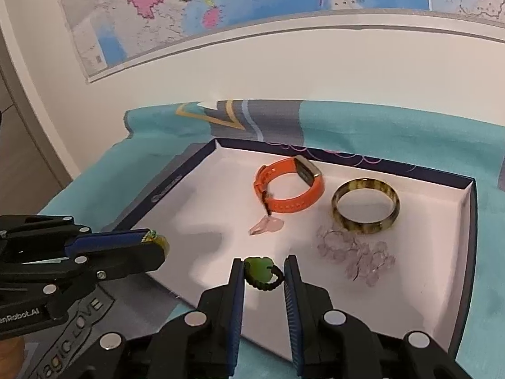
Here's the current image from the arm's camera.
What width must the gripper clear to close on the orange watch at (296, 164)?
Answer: 6.2 cm
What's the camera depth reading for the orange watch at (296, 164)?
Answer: 28.1 cm
